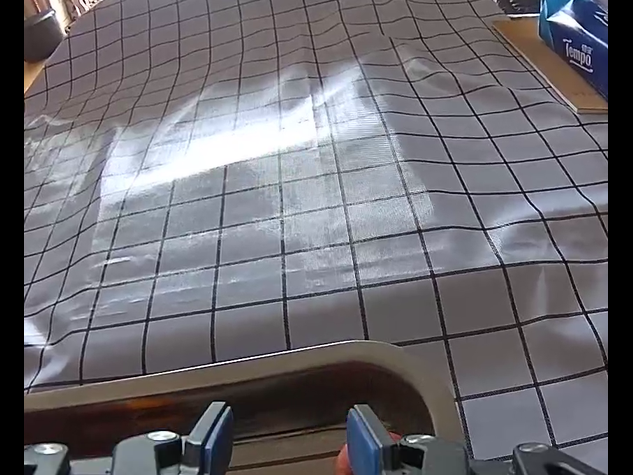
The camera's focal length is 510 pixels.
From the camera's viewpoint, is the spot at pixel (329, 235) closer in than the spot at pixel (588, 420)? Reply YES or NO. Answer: NO
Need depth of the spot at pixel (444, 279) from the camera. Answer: About 0.274m.
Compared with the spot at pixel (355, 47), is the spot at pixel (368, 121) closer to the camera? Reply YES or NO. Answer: YES
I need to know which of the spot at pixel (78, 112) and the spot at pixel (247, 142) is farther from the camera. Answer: The spot at pixel (78, 112), it's more distant.
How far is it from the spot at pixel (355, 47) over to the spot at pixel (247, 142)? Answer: Around 0.185m.
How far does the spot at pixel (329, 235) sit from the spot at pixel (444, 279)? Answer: They're about 0.075m apart.
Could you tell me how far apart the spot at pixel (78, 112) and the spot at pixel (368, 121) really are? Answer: That's roughly 0.367m.
